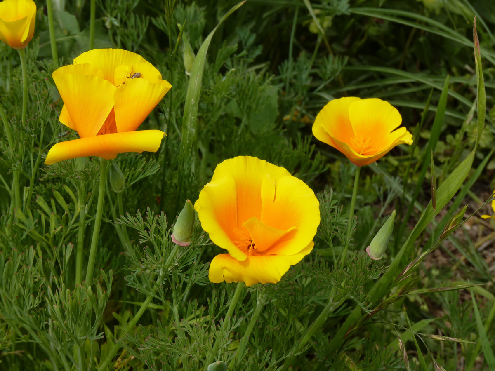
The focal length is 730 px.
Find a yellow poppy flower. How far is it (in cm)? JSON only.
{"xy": [256, 220], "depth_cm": 30.3}
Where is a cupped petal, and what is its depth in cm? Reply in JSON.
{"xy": [106, 146], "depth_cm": 29.8}
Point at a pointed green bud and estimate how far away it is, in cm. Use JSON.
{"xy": [187, 52], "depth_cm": 43.1}
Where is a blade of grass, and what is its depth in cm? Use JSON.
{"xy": [425, 217], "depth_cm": 34.5}
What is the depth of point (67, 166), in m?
0.369
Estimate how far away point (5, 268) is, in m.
0.348
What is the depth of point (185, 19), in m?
0.526
